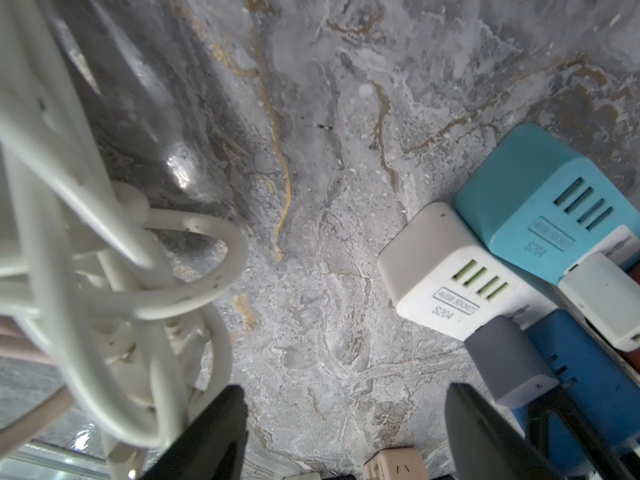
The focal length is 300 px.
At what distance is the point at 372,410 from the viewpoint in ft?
0.923

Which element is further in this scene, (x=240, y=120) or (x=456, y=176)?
(x=456, y=176)

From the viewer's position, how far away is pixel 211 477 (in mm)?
74

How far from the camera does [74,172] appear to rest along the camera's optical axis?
0.225 ft

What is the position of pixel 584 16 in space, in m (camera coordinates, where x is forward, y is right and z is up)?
(0.101, 0.099, 0.078)

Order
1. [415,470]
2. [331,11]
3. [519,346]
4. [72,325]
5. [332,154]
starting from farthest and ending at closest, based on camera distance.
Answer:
[415,470] → [519,346] → [332,154] → [331,11] → [72,325]

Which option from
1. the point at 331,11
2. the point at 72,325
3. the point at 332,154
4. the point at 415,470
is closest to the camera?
the point at 72,325

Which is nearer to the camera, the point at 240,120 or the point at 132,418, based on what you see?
the point at 132,418

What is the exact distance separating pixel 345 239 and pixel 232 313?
0.074m

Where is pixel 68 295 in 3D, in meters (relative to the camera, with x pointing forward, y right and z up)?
(0.072, -0.055, -0.011)

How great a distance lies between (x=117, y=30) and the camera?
9.1 cm

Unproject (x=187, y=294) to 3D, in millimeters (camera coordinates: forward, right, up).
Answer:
(89, -36, -14)

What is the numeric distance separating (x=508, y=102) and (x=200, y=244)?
14.5 centimetres

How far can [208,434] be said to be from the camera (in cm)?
7.5

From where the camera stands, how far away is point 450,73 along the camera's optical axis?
109mm

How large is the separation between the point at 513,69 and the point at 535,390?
14.1 centimetres

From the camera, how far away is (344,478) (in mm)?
380

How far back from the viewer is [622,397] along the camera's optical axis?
128 mm

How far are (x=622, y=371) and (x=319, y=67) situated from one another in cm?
19.2

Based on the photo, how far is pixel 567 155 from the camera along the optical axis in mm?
105

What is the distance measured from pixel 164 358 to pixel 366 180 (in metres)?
0.095

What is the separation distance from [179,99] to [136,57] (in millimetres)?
14

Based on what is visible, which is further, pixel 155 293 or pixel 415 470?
pixel 415 470
